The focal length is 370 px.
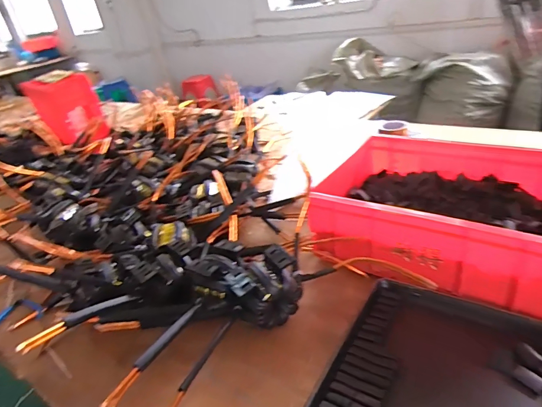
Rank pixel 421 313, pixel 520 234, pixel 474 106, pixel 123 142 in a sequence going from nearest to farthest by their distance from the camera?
pixel 520 234, pixel 421 313, pixel 123 142, pixel 474 106

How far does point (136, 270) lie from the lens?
1.988 ft

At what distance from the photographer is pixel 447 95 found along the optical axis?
2.289m

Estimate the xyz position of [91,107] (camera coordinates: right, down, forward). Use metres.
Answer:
(-0.651, -0.349, 1.336)

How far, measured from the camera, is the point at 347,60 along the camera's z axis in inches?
96.61

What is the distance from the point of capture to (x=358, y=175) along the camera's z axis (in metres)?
0.815

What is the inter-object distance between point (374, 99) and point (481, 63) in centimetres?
98.9

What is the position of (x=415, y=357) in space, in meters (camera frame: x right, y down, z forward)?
(0.194, 0.207, 0.496)

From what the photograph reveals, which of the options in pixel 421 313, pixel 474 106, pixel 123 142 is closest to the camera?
pixel 421 313

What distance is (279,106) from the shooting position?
1.696 metres

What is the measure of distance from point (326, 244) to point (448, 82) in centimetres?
200.6

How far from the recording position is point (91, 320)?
1.697 ft

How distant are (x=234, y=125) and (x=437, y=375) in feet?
2.953

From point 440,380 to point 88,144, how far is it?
3.864 feet

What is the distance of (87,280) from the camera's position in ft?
2.023

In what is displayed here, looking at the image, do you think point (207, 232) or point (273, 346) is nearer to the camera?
point (273, 346)

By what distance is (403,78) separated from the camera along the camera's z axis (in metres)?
2.408

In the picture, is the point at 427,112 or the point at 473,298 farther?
the point at 427,112

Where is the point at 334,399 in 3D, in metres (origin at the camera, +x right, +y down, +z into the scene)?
(0.079, 0.244, 0.461)

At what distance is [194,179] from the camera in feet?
3.062

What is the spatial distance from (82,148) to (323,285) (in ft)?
3.105

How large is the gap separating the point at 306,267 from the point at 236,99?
758 millimetres

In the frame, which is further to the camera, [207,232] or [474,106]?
[474,106]
